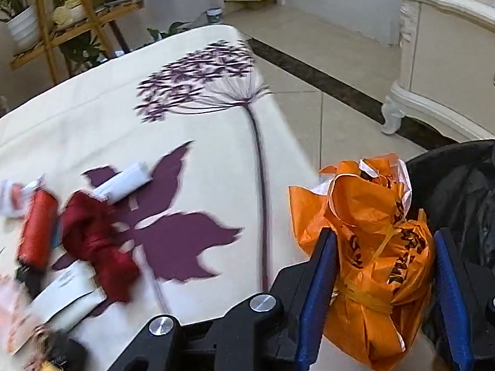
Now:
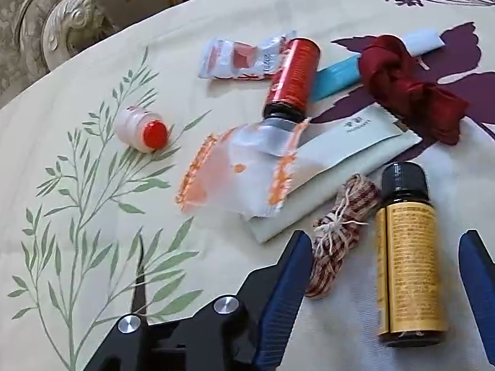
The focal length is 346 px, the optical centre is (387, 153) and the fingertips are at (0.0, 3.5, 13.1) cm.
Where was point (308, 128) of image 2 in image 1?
[46, 276]
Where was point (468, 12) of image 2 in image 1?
[197, 125]
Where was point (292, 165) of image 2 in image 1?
[16, 323]
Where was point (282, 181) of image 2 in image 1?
[11, 336]
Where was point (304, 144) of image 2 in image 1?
[35, 298]
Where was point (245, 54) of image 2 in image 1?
[16, 197]
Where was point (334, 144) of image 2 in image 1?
[50, 300]
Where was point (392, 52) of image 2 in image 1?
[83, 209]
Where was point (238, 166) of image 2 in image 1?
out of view
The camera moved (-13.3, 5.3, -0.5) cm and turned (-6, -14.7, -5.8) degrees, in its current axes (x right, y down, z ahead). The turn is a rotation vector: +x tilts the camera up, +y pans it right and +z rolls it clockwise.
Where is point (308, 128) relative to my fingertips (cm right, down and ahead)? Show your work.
Same point in image 1: (46, 276)
Lens distortion: too large to triangulate
Depth ≈ 18.1 cm
Right of the camera = (x − centre x) × depth / focal length = (308 − 387) × 18.1 / 346 = -4.1 cm
Down from the camera = (y − centre y) × depth / focal length = (128 − 153) × 18.1 / 346 = -1.3 cm
Offset = (right, down, depth) − fingertips = (-4.1, -1.3, 18.1) − (0.0, 3.5, 13.1) = (-4.1, -4.8, 5.0) cm
Would the fingertips close on that exact spot? no
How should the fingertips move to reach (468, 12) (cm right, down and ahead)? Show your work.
Same point in image 1: (197, 125)
Lens distortion: too large to triangulate
Depth ≈ 24.5 cm
Right of the camera ≈ 6.3 cm
Down from the camera ≈ -10.9 cm
Offset = (right, down, depth) − fingertips = (6.3, -10.9, 24.5) − (0.0, 3.5, 13.1) = (6.3, -14.4, 11.4) cm
Would the fingertips close on that exact spot? no
